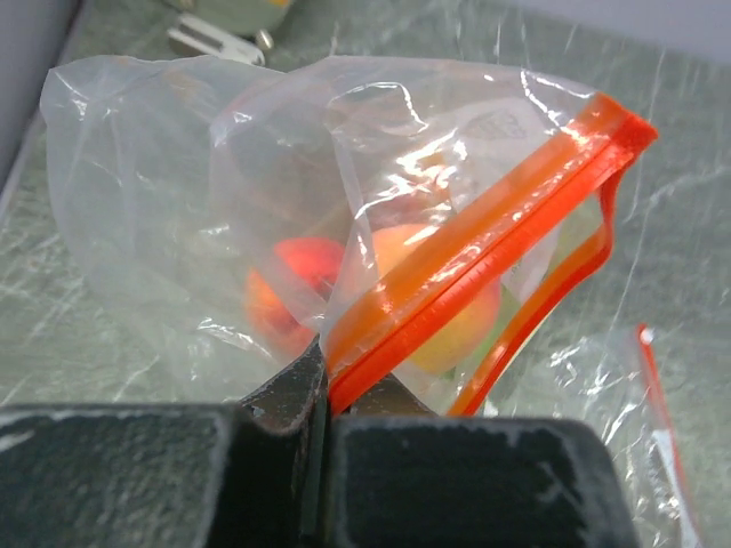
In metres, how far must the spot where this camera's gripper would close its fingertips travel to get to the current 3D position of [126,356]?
0.349

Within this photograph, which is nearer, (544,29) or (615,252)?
(615,252)

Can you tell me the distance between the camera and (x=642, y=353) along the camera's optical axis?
0.519 meters

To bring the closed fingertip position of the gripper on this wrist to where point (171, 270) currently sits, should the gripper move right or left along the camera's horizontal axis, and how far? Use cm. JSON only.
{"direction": "left", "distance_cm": 12.8}

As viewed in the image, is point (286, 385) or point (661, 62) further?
point (661, 62)

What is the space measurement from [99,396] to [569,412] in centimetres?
46.9

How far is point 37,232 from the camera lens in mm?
428

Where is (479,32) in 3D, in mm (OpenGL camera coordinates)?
(159, 339, -614)

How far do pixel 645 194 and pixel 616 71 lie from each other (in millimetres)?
199

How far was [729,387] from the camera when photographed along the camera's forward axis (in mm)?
529

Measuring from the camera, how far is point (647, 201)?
587 millimetres

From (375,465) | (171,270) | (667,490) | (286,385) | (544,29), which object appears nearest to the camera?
(375,465)

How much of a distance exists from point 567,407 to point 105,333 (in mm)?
475

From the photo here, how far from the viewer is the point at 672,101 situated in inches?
25.64

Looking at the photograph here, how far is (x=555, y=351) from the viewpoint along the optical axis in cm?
49.8

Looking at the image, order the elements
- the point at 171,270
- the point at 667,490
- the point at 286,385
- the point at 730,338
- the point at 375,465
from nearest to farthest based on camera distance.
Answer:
the point at 375,465, the point at 286,385, the point at 171,270, the point at 667,490, the point at 730,338

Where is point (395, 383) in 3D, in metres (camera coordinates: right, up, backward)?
(0.007, -0.022, -0.093)

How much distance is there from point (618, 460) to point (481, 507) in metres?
0.550

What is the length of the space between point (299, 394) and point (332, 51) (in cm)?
56.0

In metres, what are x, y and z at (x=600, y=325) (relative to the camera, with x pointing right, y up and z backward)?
(0.275, -0.057, -0.519)

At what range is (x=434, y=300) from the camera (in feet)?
0.192

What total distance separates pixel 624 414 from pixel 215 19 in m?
0.633

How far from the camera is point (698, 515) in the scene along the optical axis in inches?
18.75

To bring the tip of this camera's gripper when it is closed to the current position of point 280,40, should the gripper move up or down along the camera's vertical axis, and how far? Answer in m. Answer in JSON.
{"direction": "up", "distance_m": 0.309}

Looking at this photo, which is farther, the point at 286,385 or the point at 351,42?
the point at 351,42

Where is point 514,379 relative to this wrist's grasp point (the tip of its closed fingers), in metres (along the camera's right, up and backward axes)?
(0.160, -0.092, -0.330)

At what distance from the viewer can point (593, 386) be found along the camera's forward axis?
0.495 meters
